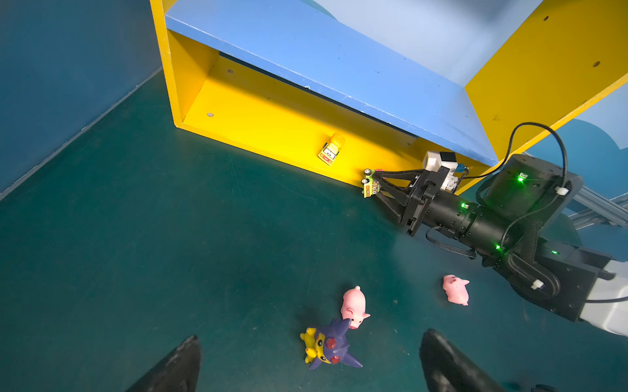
**Question:** I'd like to know which is nearer the camera: the purple figurine near (331,346) or pixel (236,99).
**Answer:** It's the purple figurine near (331,346).

**Question:** is pixel (157,187) closer than 16 cm to the camera
**Answer:** Nope.

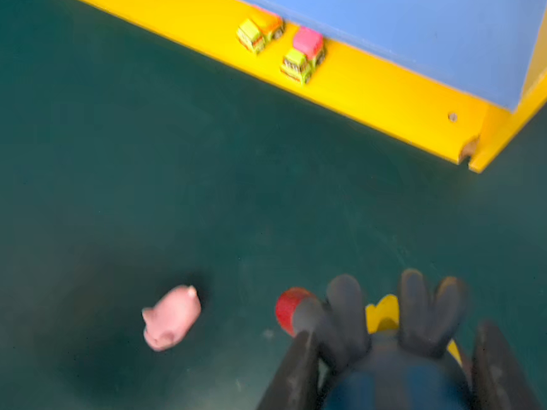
**Question:** I'd like to know which is nearer the camera: pixel (42,84) or pixel (70,388).
**Answer:** It's pixel (70,388).

**Question:** is pixel (175,330) closer than 75 cm to the camera
**Answer:** Yep.

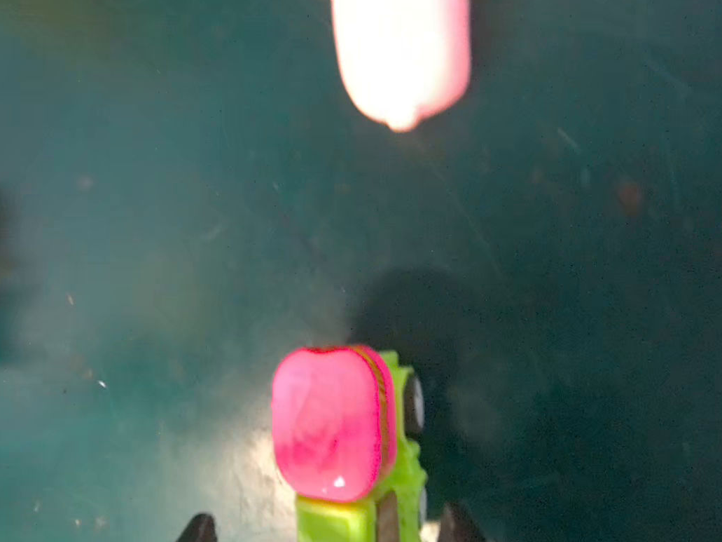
**Question:** I'd like to know which is nearer the camera: the pig near (396,12) or pixel (98,132).
**Answer:** It's the pig near (396,12).

**Question:** is pixel (0,371) closer than 8 cm to the camera
**Answer:** Nope.

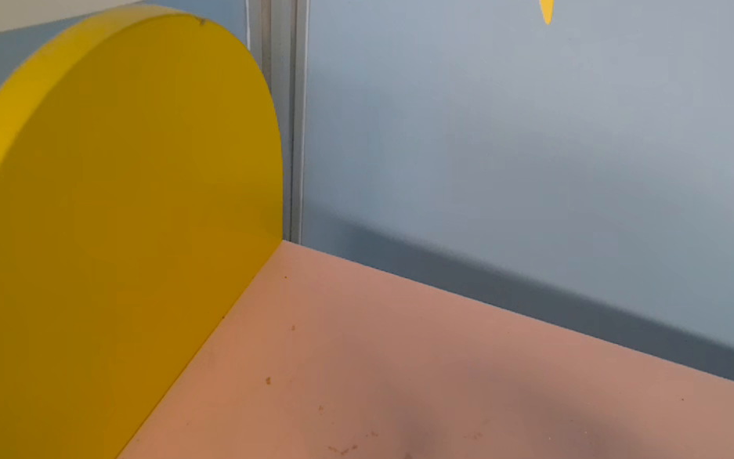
**Question:** I'd like to know which is nearer the camera: pixel (428,97) or the yellow side panel near (96,283).
**Answer:** It's the yellow side panel near (96,283).

**Question:** is pixel (567,335) closer than 60 cm to the camera
**Answer:** Yep.

